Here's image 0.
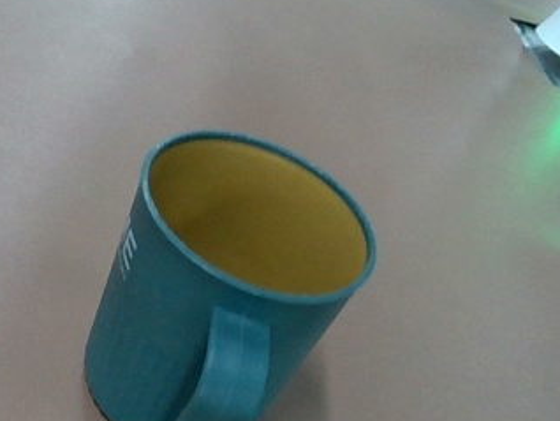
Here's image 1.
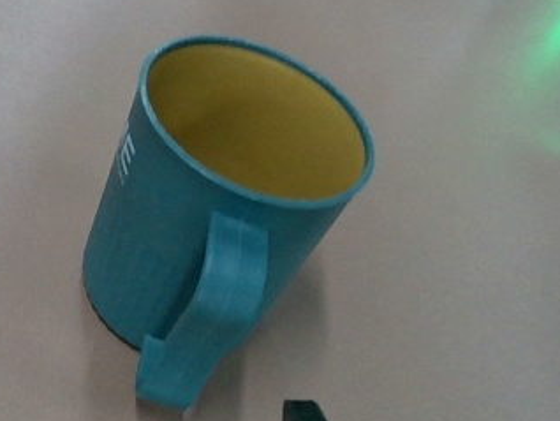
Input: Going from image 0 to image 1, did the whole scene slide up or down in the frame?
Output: up
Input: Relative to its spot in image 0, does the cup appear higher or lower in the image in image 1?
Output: higher
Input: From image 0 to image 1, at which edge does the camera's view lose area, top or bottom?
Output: top
